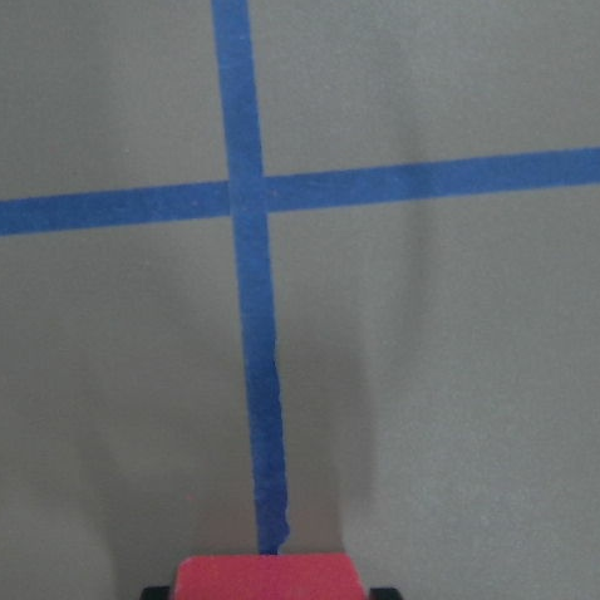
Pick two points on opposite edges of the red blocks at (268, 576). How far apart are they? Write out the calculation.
Real size ≈ 4.7 cm
Edge pixels: (177, 576), (358, 576)
Apparent size = 358 - 177 = 181 px
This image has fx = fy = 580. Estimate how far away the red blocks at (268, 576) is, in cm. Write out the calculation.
Distance from the camera = focal length · real size / apparent size = 580 · 4.7 / 181 = 15.1 cm
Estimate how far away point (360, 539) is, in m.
0.17
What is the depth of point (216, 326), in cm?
16.9
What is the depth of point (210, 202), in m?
0.17
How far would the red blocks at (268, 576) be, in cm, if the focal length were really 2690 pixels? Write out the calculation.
Distance from the camera = focal length · real size / apparent size = 2690 · 4.7 / 181 = 69.9 cm
